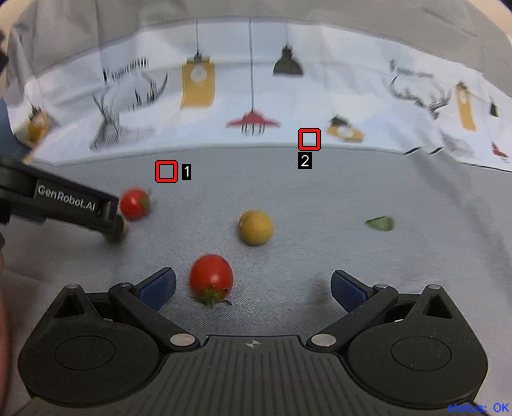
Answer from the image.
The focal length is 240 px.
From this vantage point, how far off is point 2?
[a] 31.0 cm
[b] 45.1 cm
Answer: [a] 31.0 cm
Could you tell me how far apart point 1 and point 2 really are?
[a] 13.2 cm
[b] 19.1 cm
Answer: [b] 19.1 cm
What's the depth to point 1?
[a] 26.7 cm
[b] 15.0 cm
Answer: [a] 26.7 cm
